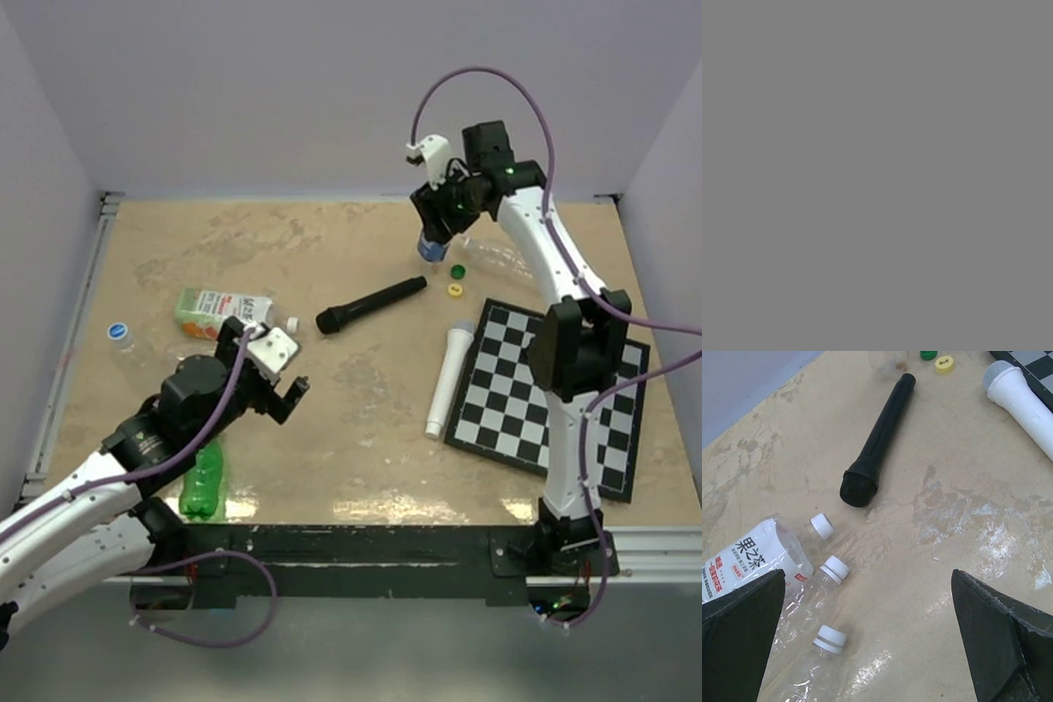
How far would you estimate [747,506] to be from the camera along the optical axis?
0.454 metres

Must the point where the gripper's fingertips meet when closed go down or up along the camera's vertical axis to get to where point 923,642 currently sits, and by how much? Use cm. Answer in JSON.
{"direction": "down", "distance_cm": 10.0}

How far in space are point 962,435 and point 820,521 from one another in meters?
0.232

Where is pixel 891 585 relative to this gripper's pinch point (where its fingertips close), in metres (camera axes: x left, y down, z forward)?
(-0.022, 0.045, 0.193)

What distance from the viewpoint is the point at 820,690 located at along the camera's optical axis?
294 millimetres

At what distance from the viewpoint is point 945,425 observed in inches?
16.36

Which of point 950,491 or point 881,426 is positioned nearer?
point 950,491

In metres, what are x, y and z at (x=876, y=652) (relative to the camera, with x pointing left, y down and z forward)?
(0.001, 0.140, 0.314)

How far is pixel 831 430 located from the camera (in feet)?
1.553

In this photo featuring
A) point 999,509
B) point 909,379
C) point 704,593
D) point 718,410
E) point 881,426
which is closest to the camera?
point 704,593

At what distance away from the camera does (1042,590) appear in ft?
0.967

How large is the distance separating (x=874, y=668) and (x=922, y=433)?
1.048 feet

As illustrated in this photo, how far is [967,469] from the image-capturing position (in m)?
0.377

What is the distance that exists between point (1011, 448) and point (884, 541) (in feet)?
0.683

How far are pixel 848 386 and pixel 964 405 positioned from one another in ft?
0.703

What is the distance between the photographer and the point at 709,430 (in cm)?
55.8

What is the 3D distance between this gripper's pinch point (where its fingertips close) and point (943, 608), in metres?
0.195

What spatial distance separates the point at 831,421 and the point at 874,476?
17.7 cm

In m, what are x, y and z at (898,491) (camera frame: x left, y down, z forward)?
(-0.029, -0.047, 0.391)

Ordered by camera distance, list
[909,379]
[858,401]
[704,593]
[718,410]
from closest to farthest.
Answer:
[704,593], [909,379], [858,401], [718,410]

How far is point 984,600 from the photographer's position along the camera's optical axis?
3.97 inches

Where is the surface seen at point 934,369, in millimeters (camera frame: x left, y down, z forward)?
(-94, -260, 469)

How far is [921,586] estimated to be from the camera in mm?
330

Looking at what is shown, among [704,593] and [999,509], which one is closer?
[704,593]

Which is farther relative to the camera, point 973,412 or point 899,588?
point 973,412

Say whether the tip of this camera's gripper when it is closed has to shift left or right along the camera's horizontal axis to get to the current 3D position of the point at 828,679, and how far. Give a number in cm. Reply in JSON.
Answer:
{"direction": "left", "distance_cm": 4.7}

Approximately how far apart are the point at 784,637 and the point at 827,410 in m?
0.369
